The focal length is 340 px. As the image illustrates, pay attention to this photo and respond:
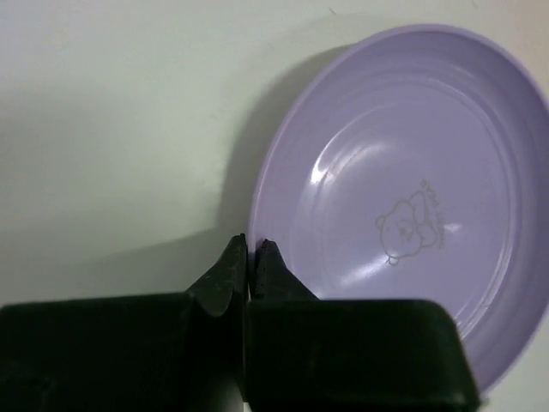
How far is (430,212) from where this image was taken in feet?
0.586

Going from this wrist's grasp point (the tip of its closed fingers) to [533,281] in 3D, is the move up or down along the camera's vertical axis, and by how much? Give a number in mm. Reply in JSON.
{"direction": "down", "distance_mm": 28}

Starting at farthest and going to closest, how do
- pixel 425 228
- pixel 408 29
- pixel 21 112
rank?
pixel 425 228 → pixel 408 29 → pixel 21 112

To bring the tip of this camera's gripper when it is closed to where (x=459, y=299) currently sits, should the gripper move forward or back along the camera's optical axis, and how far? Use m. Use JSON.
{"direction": "forward", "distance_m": 0.045}

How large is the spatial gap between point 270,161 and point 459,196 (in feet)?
0.366

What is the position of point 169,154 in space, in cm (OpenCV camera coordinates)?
(-4.5, -2.2, 13.9)

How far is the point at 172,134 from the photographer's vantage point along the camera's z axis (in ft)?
0.456

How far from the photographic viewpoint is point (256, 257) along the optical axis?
12.1 centimetres

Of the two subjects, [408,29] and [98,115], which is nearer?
[98,115]

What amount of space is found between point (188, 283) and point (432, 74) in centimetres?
15.5

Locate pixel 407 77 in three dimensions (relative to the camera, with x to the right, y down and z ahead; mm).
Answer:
(64, -63, 163)

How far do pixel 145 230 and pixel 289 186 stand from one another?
0.211ft

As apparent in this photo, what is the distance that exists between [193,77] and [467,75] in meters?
0.138

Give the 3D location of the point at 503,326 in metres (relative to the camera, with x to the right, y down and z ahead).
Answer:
(0.138, 0.073, 0.203)

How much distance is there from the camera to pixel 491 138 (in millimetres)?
186

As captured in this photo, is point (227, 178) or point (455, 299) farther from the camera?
point (455, 299)

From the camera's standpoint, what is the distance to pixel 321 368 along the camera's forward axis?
31 mm

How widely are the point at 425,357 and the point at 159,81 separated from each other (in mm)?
137

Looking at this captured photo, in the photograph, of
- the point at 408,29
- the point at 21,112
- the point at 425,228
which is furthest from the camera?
the point at 425,228

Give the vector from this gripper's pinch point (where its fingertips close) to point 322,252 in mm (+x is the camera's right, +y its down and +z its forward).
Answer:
(28, 4, 11)

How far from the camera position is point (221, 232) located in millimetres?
150

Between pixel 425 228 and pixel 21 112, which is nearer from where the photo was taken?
pixel 21 112

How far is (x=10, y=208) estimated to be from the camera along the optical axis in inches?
4.86

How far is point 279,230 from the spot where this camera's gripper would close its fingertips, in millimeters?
11

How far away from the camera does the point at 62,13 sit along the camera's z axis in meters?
0.121

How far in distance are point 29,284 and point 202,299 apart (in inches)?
3.55

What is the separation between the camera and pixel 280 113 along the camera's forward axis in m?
0.151
